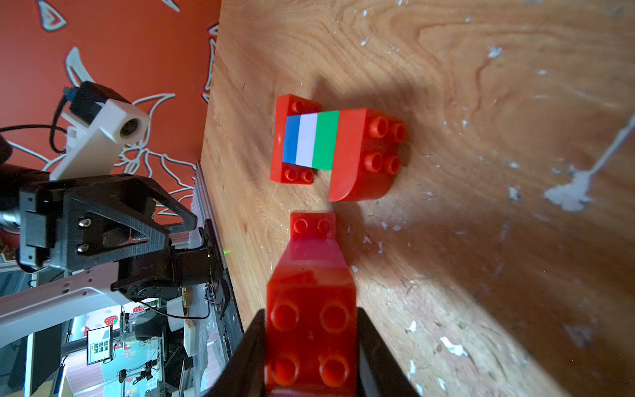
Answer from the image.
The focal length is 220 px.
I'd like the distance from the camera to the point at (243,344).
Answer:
I'd say 7.3 centimeters.
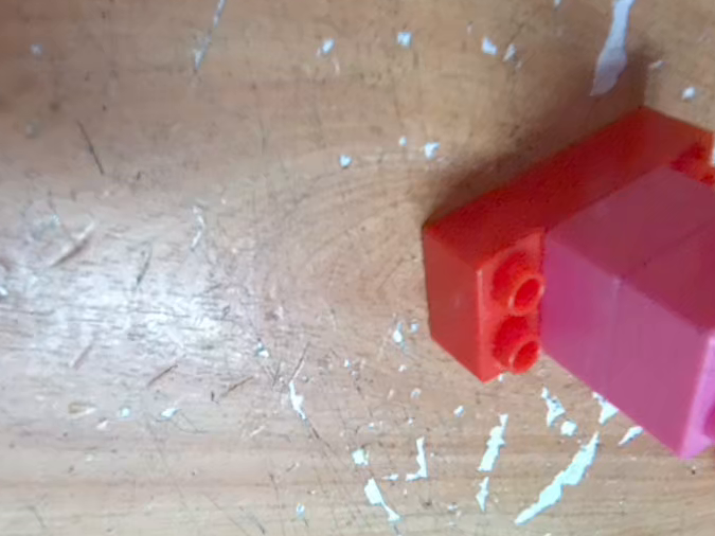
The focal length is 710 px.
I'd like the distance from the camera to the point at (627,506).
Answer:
I'd say 28.5 centimeters.
